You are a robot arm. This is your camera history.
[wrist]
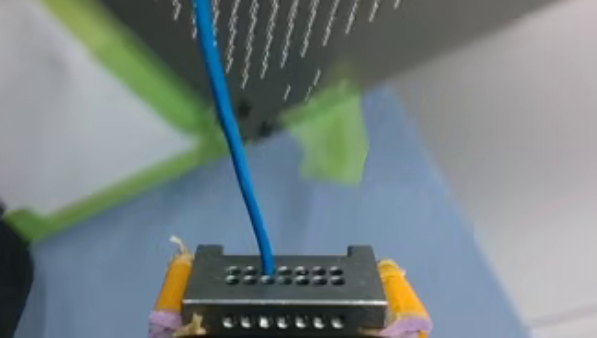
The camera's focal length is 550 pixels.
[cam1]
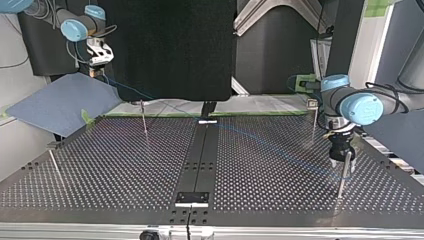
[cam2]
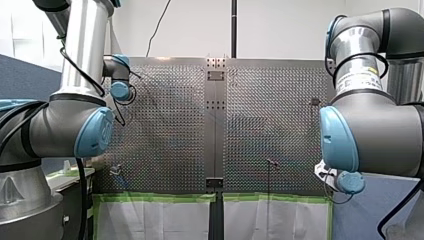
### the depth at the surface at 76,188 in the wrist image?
Around 57.1 centimetres

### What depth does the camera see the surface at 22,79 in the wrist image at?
Around 45.8 centimetres

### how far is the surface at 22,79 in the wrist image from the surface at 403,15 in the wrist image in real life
Around 31.1 centimetres

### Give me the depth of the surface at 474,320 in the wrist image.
Around 69.8 centimetres

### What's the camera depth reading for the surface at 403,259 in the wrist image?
Around 68.0 centimetres

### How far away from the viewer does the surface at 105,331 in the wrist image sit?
Around 74.7 centimetres

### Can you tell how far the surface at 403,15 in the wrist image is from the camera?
Around 41.3 centimetres

